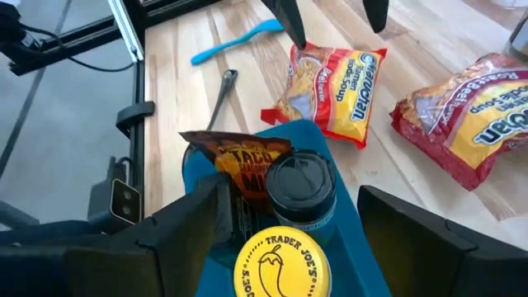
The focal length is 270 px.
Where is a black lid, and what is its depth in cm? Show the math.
Pixel: (301, 174)
Edges: (301, 150), (301, 222)
Apparent size = 222 - 150 = 72 px
True size ≈ 4.5 cm
Distance = focal length * true size / apparent size = 270 * 4.5 / 72 = 16.9 cm
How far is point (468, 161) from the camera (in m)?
0.216
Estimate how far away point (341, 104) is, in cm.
28.0
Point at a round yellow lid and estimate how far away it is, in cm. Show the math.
Pixel: (281, 266)
Edges: (237, 261), (327, 261)
Apparent size = 327 - 237 = 90 px
True size ≈ 4.6 cm
Distance = focal length * true size / apparent size = 270 * 4.6 / 90 = 13.8 cm
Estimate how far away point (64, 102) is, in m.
2.038
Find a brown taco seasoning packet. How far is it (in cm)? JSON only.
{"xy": [241, 153], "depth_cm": 19.8}
